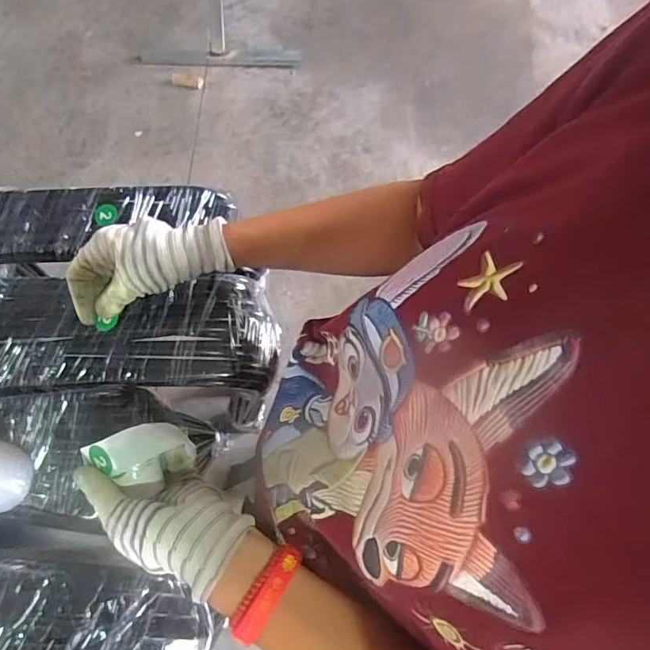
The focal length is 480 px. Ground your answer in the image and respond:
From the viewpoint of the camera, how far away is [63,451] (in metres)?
0.401

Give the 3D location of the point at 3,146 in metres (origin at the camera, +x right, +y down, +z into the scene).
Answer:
(-1.162, -0.647, 1.592)

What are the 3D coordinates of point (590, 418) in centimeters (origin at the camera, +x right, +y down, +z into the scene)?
(8.7, 3.3, 18.4)

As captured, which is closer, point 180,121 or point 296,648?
point 296,648

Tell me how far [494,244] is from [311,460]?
0.514ft

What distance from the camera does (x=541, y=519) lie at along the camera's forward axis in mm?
180

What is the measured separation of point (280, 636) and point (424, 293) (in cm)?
21.5

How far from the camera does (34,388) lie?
413mm

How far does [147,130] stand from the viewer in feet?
5.520

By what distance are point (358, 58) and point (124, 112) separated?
2.956 feet

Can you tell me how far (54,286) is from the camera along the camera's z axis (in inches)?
17.62

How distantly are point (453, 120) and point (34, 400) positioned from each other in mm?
1721

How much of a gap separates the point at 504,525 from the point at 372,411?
0.111 meters

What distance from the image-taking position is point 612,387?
0.183 meters

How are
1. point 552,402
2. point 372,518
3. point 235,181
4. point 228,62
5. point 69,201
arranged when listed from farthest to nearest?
point 228,62
point 235,181
point 69,201
point 372,518
point 552,402

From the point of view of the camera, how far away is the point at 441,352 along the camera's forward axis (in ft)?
0.787

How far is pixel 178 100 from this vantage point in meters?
1.782

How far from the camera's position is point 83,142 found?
65.12 inches

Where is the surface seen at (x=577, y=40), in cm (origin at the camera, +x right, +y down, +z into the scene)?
(80.4, -94.4, 190.1)

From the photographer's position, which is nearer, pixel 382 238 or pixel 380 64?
pixel 382 238

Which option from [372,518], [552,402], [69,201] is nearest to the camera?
[552,402]

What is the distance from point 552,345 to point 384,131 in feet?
5.593

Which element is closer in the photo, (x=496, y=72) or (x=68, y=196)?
(x=68, y=196)
